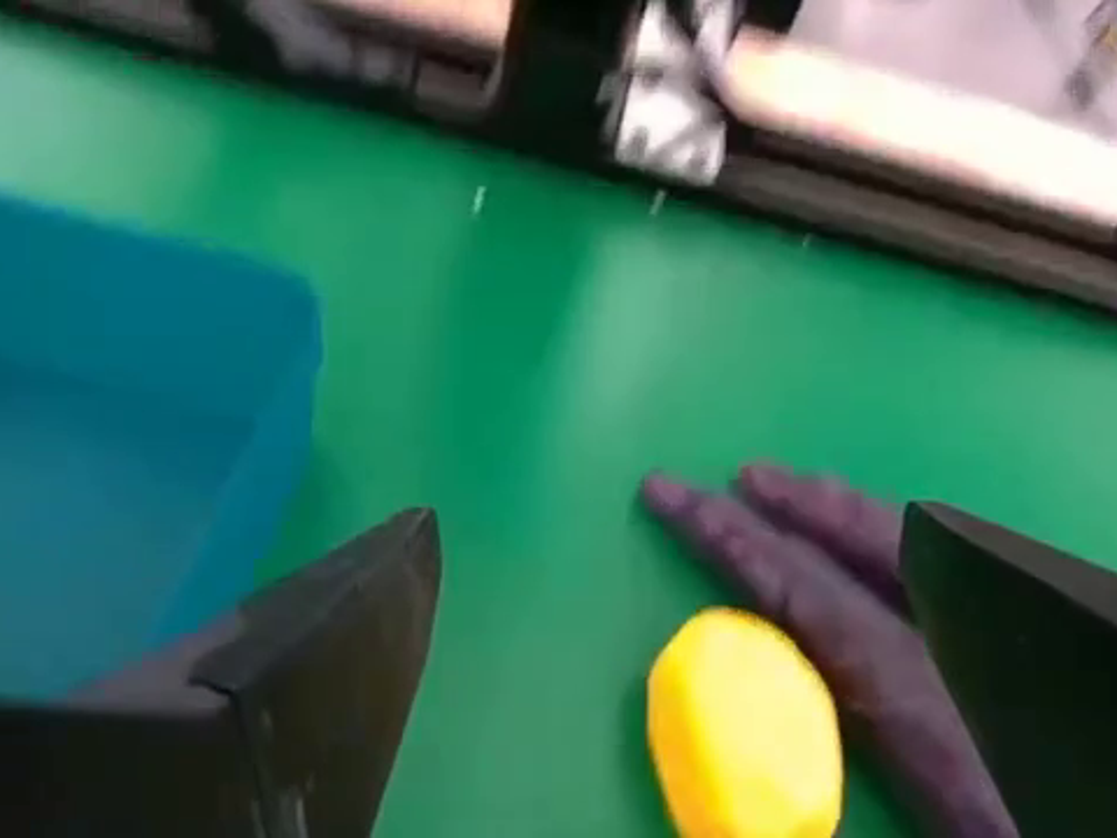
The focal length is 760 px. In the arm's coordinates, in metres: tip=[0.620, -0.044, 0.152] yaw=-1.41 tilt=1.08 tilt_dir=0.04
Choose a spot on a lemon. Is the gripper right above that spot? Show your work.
Lemon: pixel (743, 727)
Where the gripper would land: (506, 815)
Offset right in the image ~ 0.055 m
Offset up in the image ~ 0.013 m
Image right, in the arm's axes = (cos(yaw), sin(yaw)) = (cos(-1.41), sin(-1.41)) = (0.160, -0.987)
Image up, in the arm's axes = (-sin(yaw), cos(yaw)) = (0.987, 0.160)
Move = offset right * image right + offset up * image up = 0.055 * (0.160, -0.987) + 0.013 * (0.987, 0.160) = (0.022, -0.052) m
Target = tip + move = (0.620, -0.044) + (0.022, -0.052) = (0.642, -0.096) m
Distance to move = sqrt(0.022**2 + (-0.052)**2) = 0.056 m
Lined up (within 0.02 m)? 0.056 >= 0.02, so no
